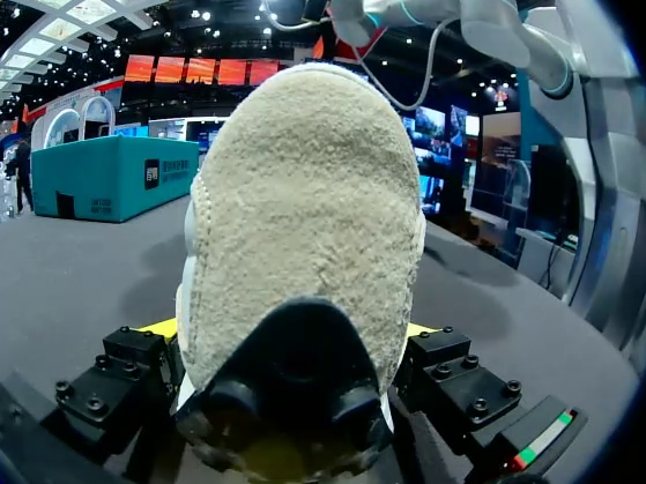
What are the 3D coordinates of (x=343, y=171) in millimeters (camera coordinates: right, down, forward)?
(5, -18, 60)

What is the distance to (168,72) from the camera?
11.938ft

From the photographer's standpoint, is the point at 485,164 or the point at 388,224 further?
the point at 485,164

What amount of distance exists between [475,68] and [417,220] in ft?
16.986

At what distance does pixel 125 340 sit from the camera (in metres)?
0.058

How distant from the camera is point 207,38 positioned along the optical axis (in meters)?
3.556

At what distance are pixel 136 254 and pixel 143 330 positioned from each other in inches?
7.42

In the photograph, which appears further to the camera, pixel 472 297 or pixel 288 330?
pixel 472 297

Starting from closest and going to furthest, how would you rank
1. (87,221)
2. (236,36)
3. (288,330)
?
(288,330), (87,221), (236,36)

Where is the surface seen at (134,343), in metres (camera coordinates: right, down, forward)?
(-0.061, 0.035, 0.058)

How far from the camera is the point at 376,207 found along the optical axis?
6.2 cm

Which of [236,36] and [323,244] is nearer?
[323,244]

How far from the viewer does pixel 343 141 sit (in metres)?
0.060

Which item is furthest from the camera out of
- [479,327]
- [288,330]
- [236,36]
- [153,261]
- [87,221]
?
[236,36]

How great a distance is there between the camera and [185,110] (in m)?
4.066

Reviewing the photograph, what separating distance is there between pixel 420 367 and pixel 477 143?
17.881 ft

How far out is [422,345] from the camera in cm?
7.5

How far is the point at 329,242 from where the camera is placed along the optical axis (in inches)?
2.28

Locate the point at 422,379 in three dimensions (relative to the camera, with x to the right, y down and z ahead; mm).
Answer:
(35, 47, 69)

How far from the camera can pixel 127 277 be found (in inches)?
6.39

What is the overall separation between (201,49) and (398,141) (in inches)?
241.74

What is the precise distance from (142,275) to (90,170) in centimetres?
26.3
